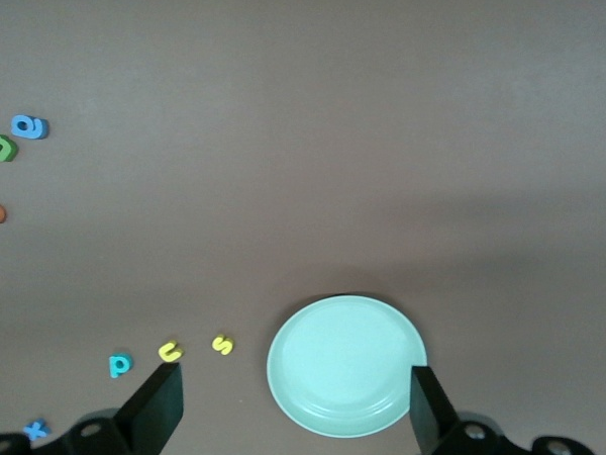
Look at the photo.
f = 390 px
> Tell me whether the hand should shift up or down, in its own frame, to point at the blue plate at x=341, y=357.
down
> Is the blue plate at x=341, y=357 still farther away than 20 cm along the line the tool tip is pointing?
yes
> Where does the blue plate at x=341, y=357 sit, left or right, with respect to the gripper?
right
